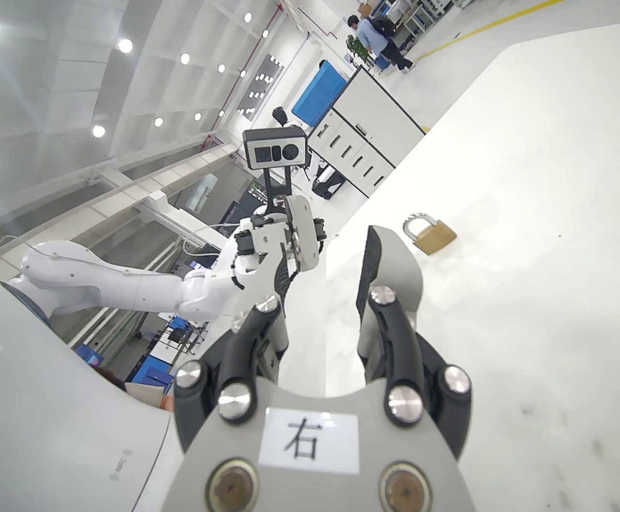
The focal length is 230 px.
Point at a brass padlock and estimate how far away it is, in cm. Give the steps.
Position in the image: (438, 235)
Edges: (417, 246), (436, 221)
Apparent size = sqrt((436 - 417)^2 + (246 - 221)^2) = 31 px
Real size ≈ 3.9 cm
Depth = focal length * real size / apparent size = 230 * 3.9 / 31 = 28.9 cm
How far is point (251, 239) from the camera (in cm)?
21.1
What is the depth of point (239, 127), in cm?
563.8
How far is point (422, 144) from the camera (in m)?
0.521
